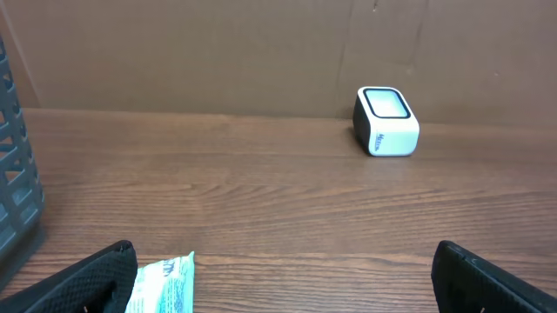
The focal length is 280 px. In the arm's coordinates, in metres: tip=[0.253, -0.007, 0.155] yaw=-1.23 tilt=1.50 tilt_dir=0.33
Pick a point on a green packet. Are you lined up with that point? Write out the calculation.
Green packet: at (163, 287)
Going straight down, the gripper lands: below the image
Error right in the image ≈ -0.084 m
Error up in the image ≈ 0.078 m
Image right, in the arm's axes = (cos(yaw), sin(yaw)) = (cos(-1.23), sin(-1.23)) = (0.334, -0.942)
Image up, in the arm's axes = (-sin(yaw), cos(yaw)) = (0.942, 0.334)
Move = error right × image right + error up × image up = -0.084 × (0.334, -0.942) + 0.078 × (0.942, 0.334) = (0.045, 0.105) m
Target = tip + move = (0.253, -0.007) + (0.045, 0.105) = (0.298, 0.098) m
Length of the move = √(0.045² + 0.105²) = 0.114 m
Lined up (within 0.02 m)? 0.114 ≥ 0.02, so no
